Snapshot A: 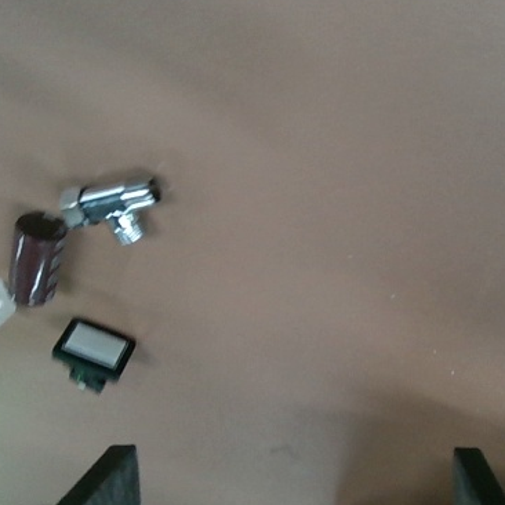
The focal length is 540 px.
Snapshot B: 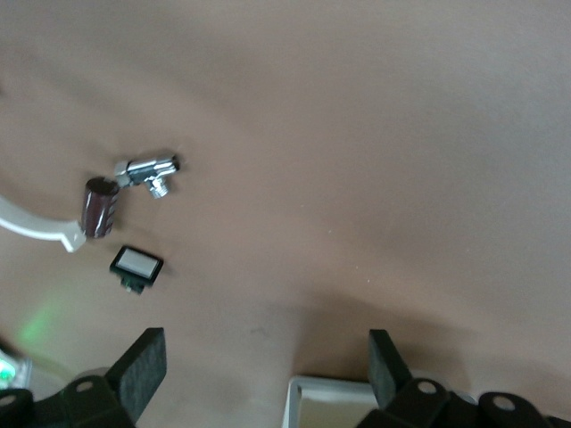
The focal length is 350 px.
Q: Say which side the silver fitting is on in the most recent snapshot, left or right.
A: Left
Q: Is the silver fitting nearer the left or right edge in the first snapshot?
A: Left
